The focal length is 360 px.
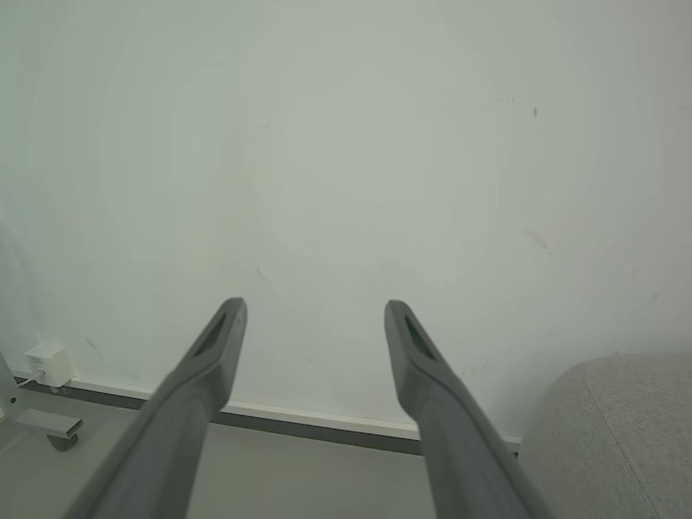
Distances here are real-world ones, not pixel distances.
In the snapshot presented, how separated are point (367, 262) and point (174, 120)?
0.376 m

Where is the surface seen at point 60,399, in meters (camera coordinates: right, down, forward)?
(-0.754, 0.368, 0.841)

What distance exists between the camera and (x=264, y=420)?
724 mm

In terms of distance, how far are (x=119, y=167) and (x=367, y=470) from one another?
71.0 centimetres

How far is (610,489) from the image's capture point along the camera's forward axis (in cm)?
27.9

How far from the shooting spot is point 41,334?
80.2 centimetres

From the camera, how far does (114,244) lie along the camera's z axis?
0.660 meters

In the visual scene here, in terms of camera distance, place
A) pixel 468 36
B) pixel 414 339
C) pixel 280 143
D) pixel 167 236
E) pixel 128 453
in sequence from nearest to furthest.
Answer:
pixel 128 453
pixel 414 339
pixel 468 36
pixel 280 143
pixel 167 236

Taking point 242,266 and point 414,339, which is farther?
point 242,266

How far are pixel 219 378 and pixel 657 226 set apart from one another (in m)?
0.573

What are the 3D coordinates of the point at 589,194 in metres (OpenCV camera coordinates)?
(0.306, -0.082, 0.469)

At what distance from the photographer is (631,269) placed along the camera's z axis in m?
0.486

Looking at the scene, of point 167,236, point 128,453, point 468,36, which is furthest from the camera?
point 167,236

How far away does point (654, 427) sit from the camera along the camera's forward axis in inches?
11.72

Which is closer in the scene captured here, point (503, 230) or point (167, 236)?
point (503, 230)

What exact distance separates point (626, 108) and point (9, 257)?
1.147 m

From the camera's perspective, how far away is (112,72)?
548mm

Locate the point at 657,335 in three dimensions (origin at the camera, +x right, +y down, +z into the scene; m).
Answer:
(0.438, 0.107, 0.504)

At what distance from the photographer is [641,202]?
0.458 meters

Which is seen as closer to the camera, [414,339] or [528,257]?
[414,339]

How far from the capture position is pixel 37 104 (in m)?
0.595

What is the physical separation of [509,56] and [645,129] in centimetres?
17.9

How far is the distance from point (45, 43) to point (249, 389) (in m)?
0.711
